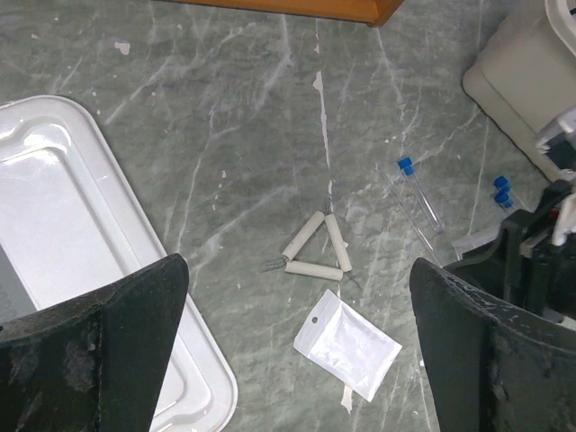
**Question:** For the log: distance between the spot at pixel [479, 259] and the spot at pixel [285, 157], in m?
**Answer:** 0.189 metres.

**Question:** what's the real distance the spot at pixel [68, 312] to the spot at pixel [261, 138]
Report lengths in m.
**Answer:** 0.288 metres.

**Question:** Can you tell me whether the spot at pixel [293, 102] or the spot at pixel [479, 259] is closer to the camera?
**Answer:** The spot at pixel [479, 259].

**Question:** what is distance between the spot at pixel [388, 23] and the spot at pixel [189, 342]
Report lengths in m.
**Answer:** 0.384 metres.

**Question:** From where the camera stands, is the spot at pixel [388, 23] or the spot at pixel [261, 138] closer?
**Answer:** The spot at pixel [261, 138].

**Question:** How far back from the lens is the spot at pixel [189, 342], in m?
**Answer:** 0.307 metres.

